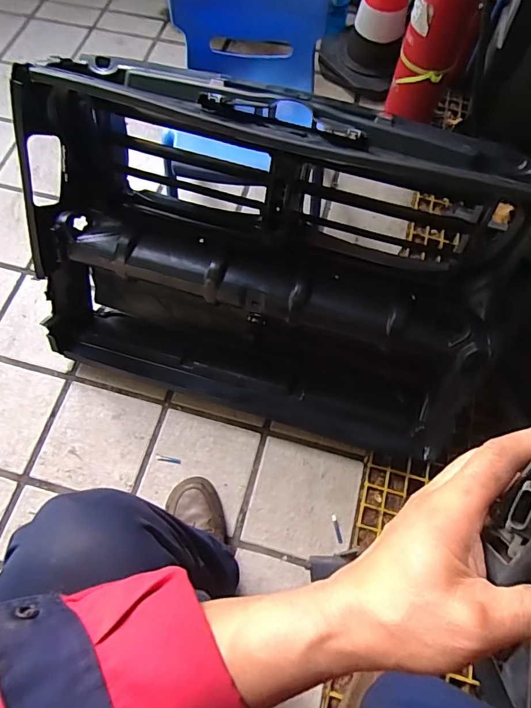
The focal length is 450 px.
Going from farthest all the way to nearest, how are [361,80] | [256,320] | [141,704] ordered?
[361,80] > [256,320] > [141,704]

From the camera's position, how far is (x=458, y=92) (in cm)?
128.4

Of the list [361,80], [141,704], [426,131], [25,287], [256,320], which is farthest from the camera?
[361,80]

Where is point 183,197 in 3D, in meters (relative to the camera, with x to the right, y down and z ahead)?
(-0.192, -0.370, 1.042)

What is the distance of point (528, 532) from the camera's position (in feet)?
0.80

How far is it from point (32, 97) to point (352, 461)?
820mm

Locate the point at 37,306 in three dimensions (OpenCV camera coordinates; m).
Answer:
(-0.511, -0.106, 1.005)

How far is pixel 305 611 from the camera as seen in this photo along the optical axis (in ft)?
0.83

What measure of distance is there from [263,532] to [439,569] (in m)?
0.66

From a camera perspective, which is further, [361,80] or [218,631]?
[361,80]

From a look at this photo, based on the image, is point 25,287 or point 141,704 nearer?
point 141,704

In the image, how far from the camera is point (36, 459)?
0.89 meters

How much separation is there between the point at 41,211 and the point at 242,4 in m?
0.52

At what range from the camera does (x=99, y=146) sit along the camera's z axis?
845 millimetres

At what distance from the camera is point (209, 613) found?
0.27 meters

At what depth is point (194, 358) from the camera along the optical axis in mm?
932

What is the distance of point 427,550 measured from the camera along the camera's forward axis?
243 mm

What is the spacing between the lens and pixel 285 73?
0.88 metres

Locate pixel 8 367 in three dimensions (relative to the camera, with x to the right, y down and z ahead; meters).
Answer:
(-0.539, 0.027, 0.945)

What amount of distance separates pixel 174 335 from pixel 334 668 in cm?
75.9

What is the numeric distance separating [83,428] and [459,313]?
74.3 centimetres

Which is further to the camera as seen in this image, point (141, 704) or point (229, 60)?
point (229, 60)

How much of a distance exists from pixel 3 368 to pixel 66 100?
0.55m
